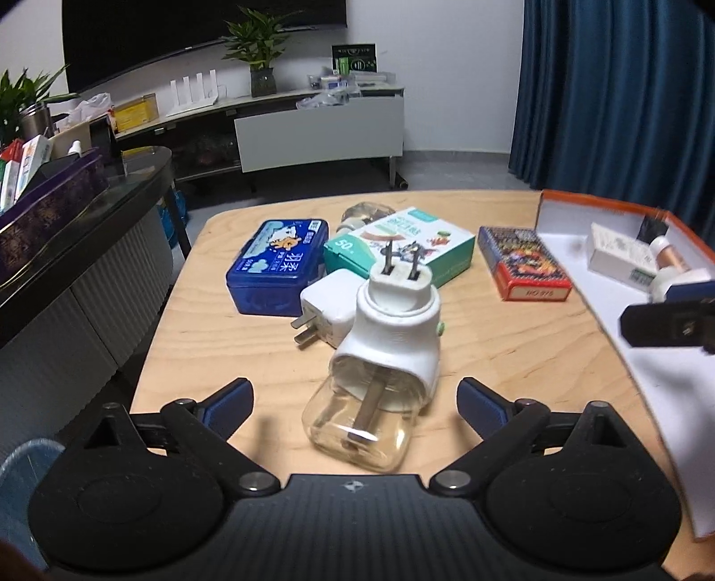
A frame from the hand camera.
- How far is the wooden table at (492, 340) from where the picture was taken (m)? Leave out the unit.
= 0.206
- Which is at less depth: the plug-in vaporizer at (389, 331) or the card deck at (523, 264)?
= plug-in vaporizer
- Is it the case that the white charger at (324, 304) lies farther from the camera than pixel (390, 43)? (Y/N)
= N
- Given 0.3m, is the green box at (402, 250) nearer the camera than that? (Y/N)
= Y
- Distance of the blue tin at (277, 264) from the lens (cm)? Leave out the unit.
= 21.8
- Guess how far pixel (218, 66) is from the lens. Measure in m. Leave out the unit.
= 1.111
